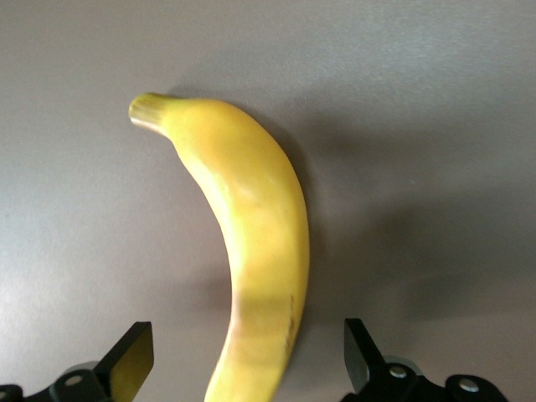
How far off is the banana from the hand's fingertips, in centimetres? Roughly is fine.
8 centimetres in a straight line.
